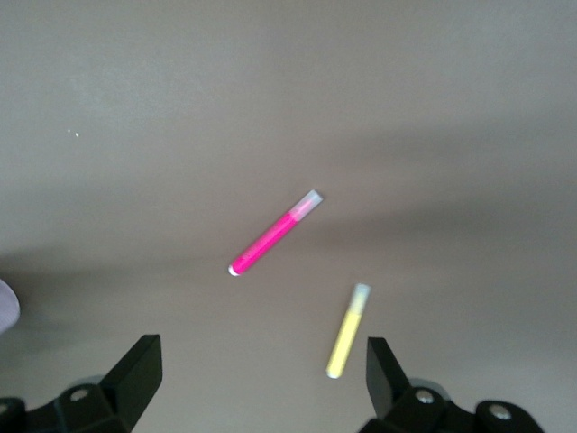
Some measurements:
> The spot at x=494, y=329 — depth?
42.6 cm
> Is the spot at x=357, y=198 further away from the camera than the spot at x=207, y=351? (Y/N)
N
> the depth at the spot at x=151, y=411?
47.5 cm
> Which is further into the scene, the spot at x=540, y=249 or the spot at x=502, y=24?
The spot at x=540, y=249
> Measure the straight-line distance from the spot at x=494, y=329 to the spot at x=151, y=411.
46.4 cm
> what is distance of the spot at x=197, y=188 to the camera
37.8 cm
> I'm wondering how far the spot at x=540, y=249 is from the spot at x=197, y=188.
39.1 cm
